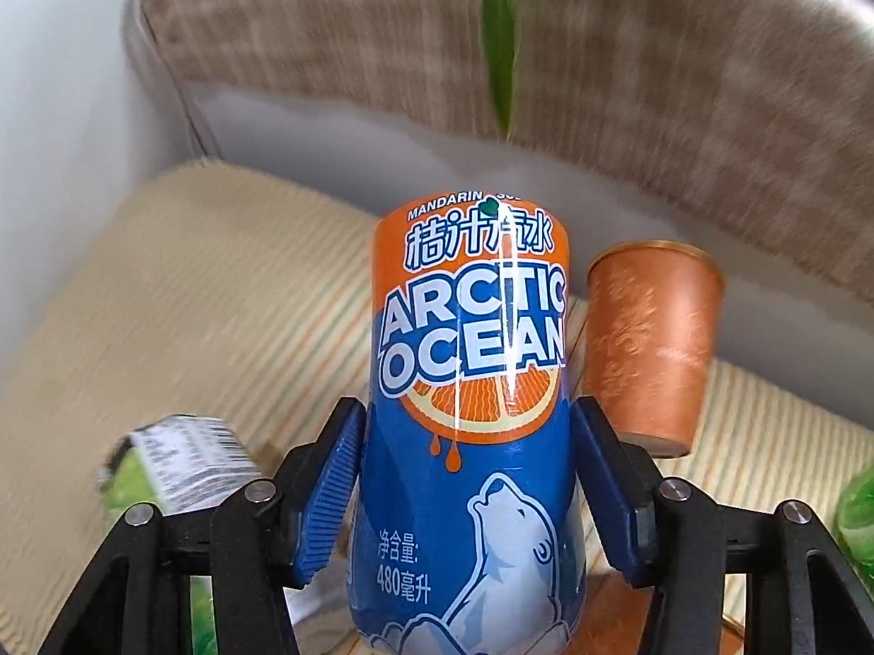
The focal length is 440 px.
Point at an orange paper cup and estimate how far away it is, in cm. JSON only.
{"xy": [650, 343], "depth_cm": 16.1}
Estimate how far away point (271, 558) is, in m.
0.059
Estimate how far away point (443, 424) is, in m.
0.091
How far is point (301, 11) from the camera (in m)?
0.207
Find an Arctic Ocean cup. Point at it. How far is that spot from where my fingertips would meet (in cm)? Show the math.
Where the fingertips would meet: at (471, 414), depth: about 12.9 cm
Arctic Ocean cup: at (473, 424), depth: about 9.0 cm
Forward = object depth - fingertip depth = 9.0 - 12.9 = -3.9 cm
Right of the fingertips: about 0.0 cm
Down from the fingertips: about -0.9 cm
Distance = sqrt(forward^2 + right^2 + down^2) = sqrt((-3.9)^2 + 0.0^2 + (-0.9)^2) = 4.0 cm
